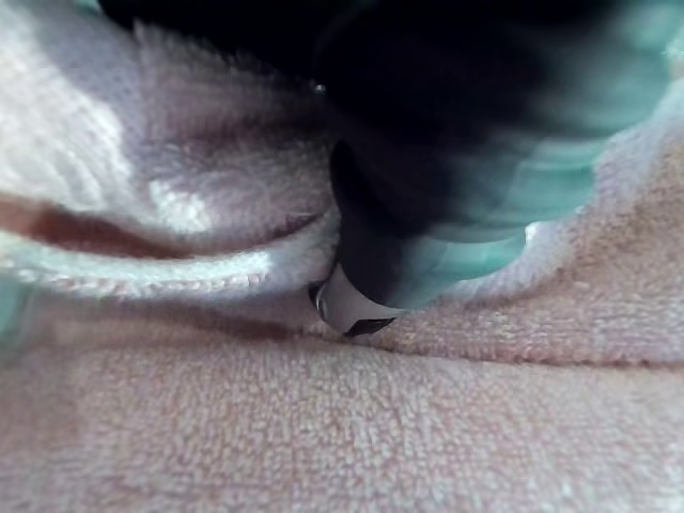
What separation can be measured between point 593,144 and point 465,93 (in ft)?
0.092

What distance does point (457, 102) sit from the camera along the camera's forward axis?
0.168ft

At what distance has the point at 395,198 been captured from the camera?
0.076m

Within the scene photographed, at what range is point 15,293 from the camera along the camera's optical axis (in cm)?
9.7

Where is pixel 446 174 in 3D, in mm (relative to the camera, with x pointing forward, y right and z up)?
(64, 19, 18)

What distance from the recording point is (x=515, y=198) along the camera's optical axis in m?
0.063

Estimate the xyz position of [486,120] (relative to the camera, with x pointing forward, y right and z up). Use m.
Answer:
(0.051, 0.022, 0.023)

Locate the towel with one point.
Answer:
(320,429)

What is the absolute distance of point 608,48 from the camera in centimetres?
4.2

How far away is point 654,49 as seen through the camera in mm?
42

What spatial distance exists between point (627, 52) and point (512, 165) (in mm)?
20

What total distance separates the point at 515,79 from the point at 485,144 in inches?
0.41

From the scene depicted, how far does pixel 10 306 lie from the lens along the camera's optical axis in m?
0.096

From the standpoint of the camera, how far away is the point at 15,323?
10.0 cm
